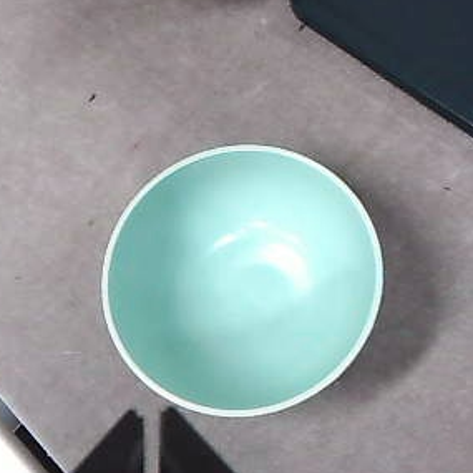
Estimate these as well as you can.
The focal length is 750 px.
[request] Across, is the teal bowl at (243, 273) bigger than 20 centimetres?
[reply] No
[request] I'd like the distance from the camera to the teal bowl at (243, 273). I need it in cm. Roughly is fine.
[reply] About 37 centimetres from the camera.
